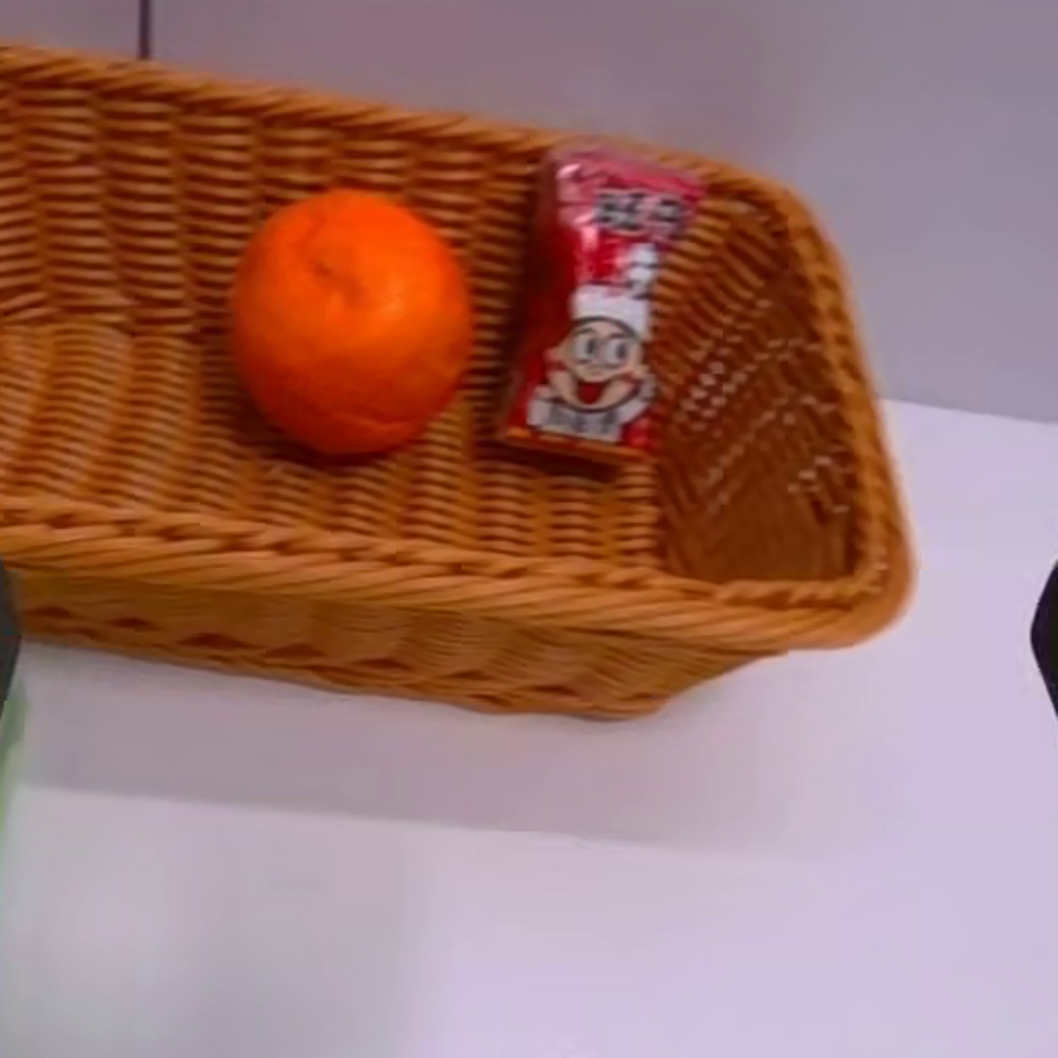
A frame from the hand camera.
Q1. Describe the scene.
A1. A brown woven basket sits on a white surface, holding an orange and a small red package with a cartoon face on it. Dark gripper tips show at the left and right edges of the photo. Behind the basket is a plain greyish background.

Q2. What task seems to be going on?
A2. The gripper seems to be putting items into a basket or picking them out of it.

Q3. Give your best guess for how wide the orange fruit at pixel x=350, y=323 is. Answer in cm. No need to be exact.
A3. 7cm

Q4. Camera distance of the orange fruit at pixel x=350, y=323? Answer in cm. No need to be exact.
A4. 36cm

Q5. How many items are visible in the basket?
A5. Two items.

